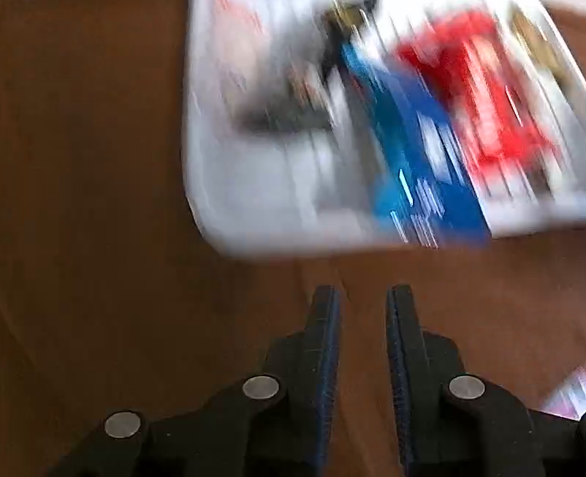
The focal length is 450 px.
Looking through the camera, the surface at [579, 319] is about 9.8 inches away.
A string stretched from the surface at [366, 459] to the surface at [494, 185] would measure 6.7 inches.
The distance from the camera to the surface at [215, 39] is 10.1 inches.
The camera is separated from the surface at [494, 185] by 9.8 inches.
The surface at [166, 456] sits 2.8 inches from the camera.
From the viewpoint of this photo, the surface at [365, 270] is 9.5 inches away.
